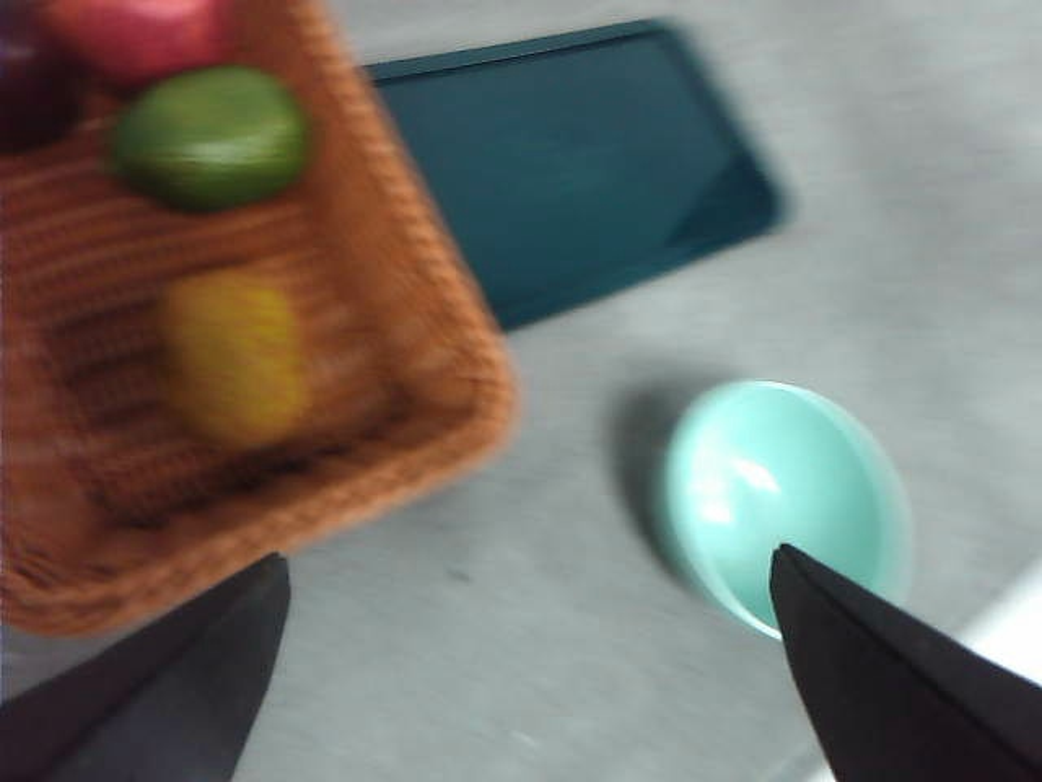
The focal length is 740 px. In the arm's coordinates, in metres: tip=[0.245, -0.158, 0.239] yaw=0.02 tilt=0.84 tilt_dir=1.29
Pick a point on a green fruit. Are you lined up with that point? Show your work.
Green fruit: pixel (212, 137)
Going straight down, the gripper lands at: (376, 668)
Gap right in the image: about -0.090 m
Gap up in the image: about 0.194 m
Image right, in the arm's axes = (cos(yaw), sin(yaw)) = (cos(0.02), sin(0.02)) = (1.000, 0.020)
Image up, in the arm's axes = (-sin(yaw), cos(yaw)) = (-0.020, 1.000)
Move = gap right * image right + gap up * image up = -0.090 * (1.000, 0.020) + 0.194 * (-0.020, 1.000) = (-0.094, 0.192) m
Target = tip + move = (0.245, -0.158) + (-0.094, 0.192) = (0.151, 0.034) m
Length of the move = sqrt((-0.094)^2 + 0.192^2) = 0.214 m
Lined up (within 0.02 m)? 0.214 >= 0.02, so no
